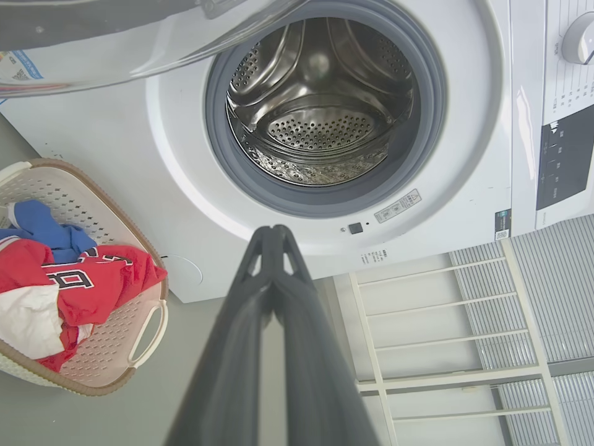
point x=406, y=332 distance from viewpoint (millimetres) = 2041
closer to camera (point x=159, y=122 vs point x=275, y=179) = point x=159, y=122
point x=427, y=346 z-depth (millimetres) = 1995
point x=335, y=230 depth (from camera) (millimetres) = 575
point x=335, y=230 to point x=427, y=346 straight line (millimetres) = 1792
